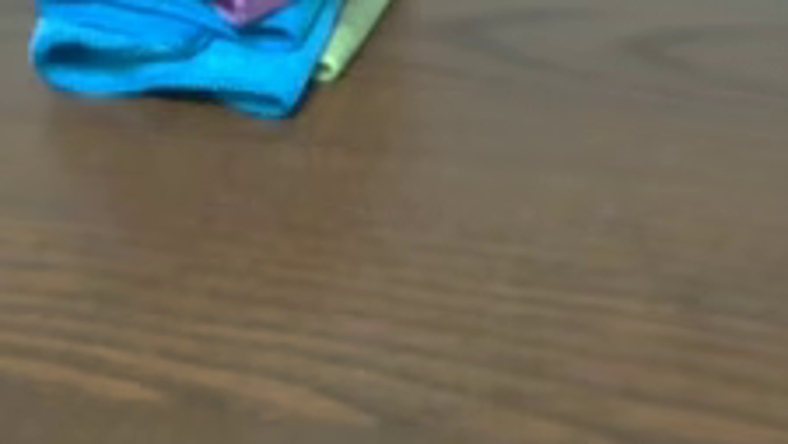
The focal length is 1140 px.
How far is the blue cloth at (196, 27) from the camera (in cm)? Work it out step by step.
Actual span: about 11.5 cm
Edge pixels: (41, 18), (328, 35)
Span in pixels = sqrt((328 - 41)^2 + (35 - 18)^2) = 288 px
Depth = focal length * actual span / span in pixels = 1140 * 11.5 / 288 = 45.5 cm
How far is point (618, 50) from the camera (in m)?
0.52
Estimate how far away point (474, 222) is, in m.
0.41
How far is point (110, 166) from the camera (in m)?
0.43
